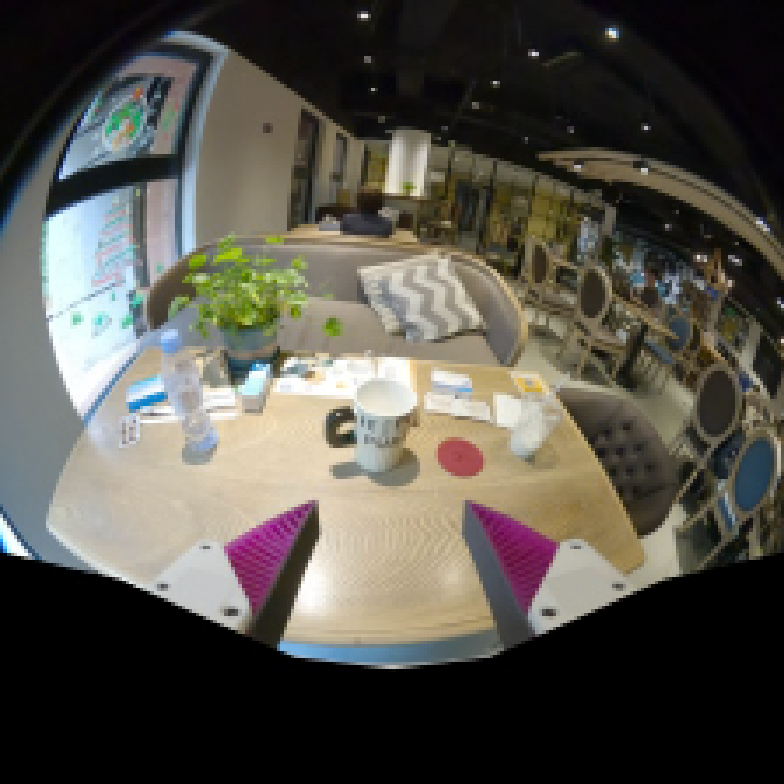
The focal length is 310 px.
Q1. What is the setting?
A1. A café-like seating area

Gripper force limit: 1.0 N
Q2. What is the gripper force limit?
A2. The gripper force limit is 1.0 N.

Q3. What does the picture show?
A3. A two-fingered gripper faces a table holding a mug, a bottle, a plant, a glass, a round red coaster and some papers, with a sofa and chairs beyond.

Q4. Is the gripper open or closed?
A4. The gripper is open.

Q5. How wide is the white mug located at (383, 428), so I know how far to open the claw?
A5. 4.7 inches.

